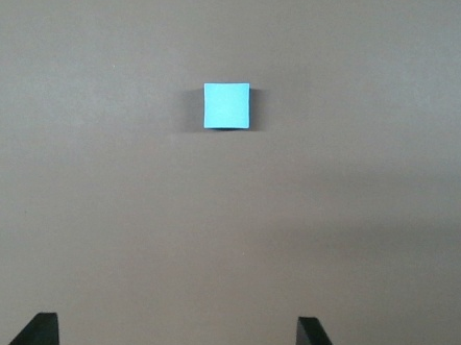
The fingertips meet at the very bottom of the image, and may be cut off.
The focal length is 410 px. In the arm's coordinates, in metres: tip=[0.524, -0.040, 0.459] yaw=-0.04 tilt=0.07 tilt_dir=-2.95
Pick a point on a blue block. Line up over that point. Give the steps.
Blue block: pixel (225, 106)
Going straight down, the gripper lands at: (216, 196)
Error right in the image: about 0.017 m
Error up in the image: about 0.129 m
Image right, in the arm's axes = (cos(yaw), sin(yaw)) = (cos(-0.04), sin(-0.04)) = (0.999, -0.040)
Image up, in the arm's axes = (-sin(yaw), cos(yaw)) = (0.040, 0.999)
Move = error right * image right + error up * image up = 0.017 * (0.999, -0.040) + 0.129 * (0.040, 0.999) = (0.022, 0.128) m
Goal = tip + move = (0.524, -0.040) + (0.022, 0.128) = (0.546, 0.088) m
Distance to move = sqrt(0.022^2 + 0.128^2) = 0.130 m
Lined up already (within 0.02 m)? 0.130 >= 0.02, so no
